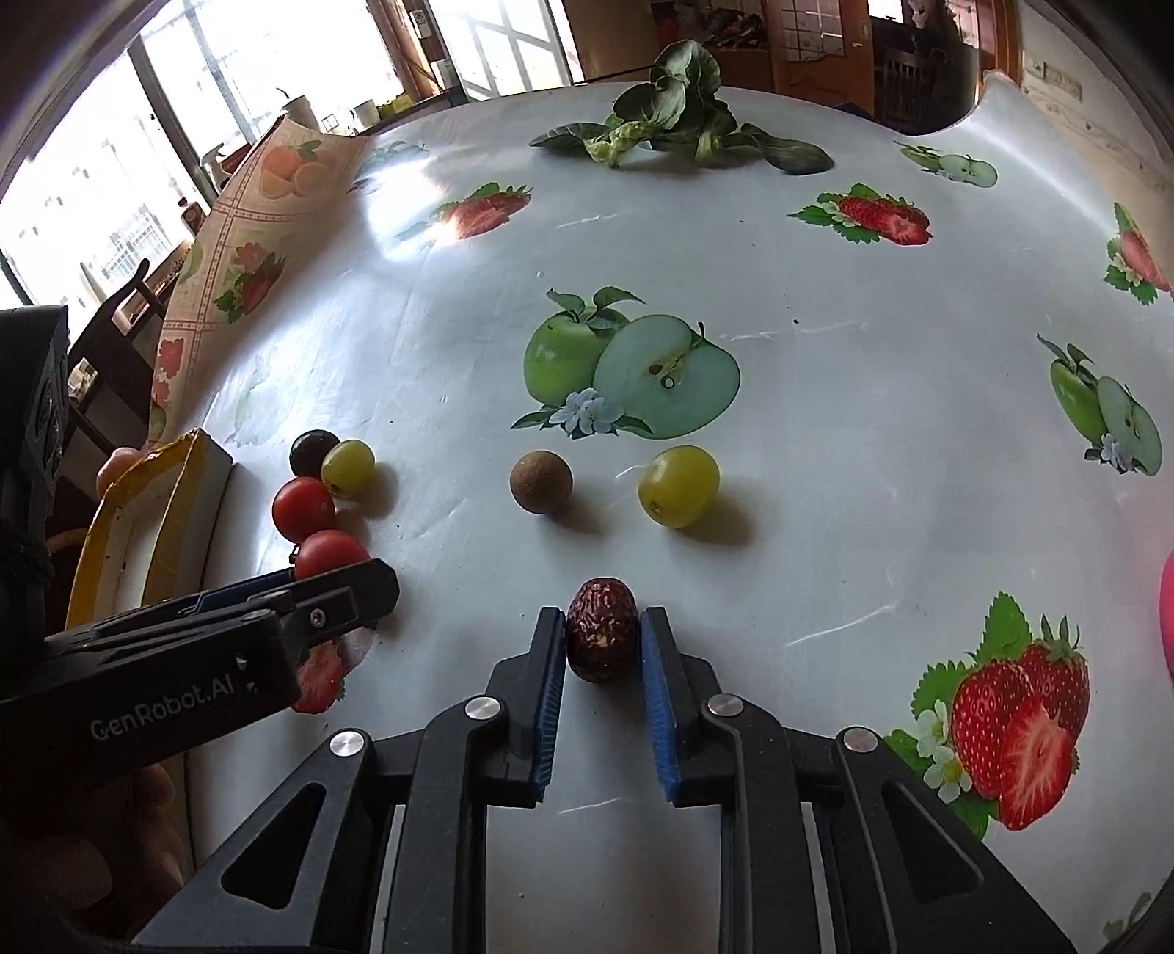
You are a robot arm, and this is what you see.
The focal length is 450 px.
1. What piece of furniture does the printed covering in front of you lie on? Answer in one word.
Table
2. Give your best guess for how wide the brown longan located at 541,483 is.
around 2.1 cm
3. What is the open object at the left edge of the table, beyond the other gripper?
It is a shallow open box with a yellow rim.
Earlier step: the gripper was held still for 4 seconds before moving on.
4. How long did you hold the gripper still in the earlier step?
4 seconds
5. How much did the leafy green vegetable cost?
Can't tell from the photo.
